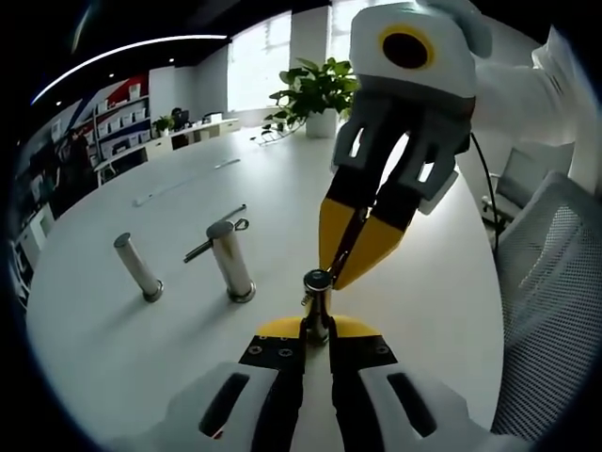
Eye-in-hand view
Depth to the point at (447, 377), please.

0.088 m

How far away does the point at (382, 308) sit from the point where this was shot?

0.145 m

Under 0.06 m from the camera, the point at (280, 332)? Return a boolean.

False

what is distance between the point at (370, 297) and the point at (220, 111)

4.348 m

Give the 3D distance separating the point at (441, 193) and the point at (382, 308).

0.100 m

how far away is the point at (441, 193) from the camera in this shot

0.092 m

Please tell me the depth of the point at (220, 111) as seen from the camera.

3.191 m

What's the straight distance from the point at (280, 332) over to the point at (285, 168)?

0.377 m

